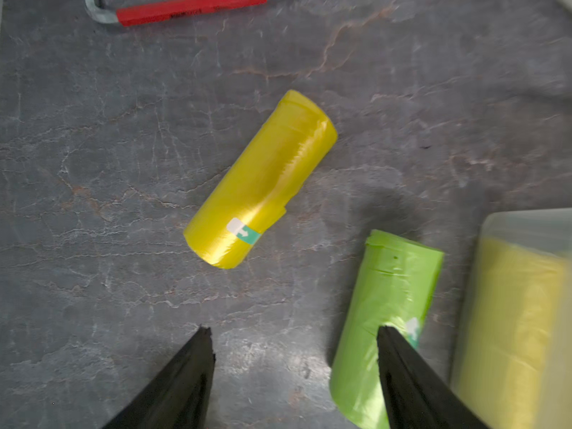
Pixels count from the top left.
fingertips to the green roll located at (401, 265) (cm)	10.2
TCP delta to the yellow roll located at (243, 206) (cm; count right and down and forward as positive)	-3.3, -1.4, +8.7
